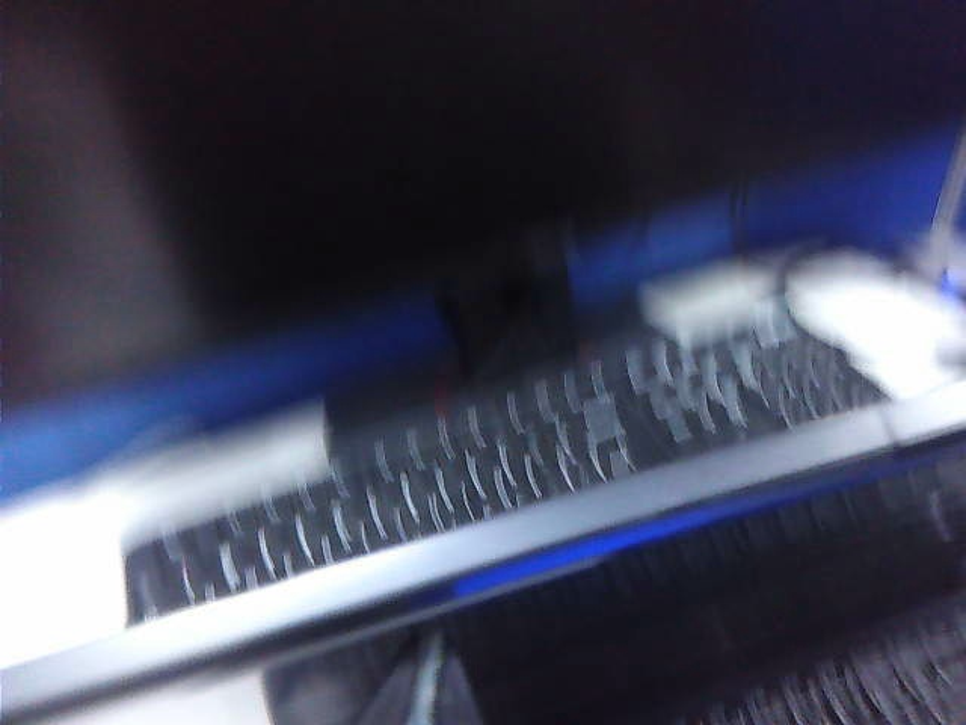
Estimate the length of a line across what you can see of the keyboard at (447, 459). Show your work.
Actual span ≈ 43.4 cm
Opposite edges: (125, 557), (829, 344)
Apparent span = √((829 − 125)² + (557 − 344)²) = 736 px
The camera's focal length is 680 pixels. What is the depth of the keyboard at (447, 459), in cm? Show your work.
Depth = focal length × actual span ÷ apparent span = 680 × 43.4 ÷ 736 = 40.1 cm
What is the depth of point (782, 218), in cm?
59.6
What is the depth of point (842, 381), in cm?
41.8
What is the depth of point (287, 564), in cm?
34.8
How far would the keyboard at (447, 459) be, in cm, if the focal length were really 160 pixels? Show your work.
Depth = focal length × actual span ÷ apparent span = 160 × 43.4 ÷ 736 = 9.4 cm
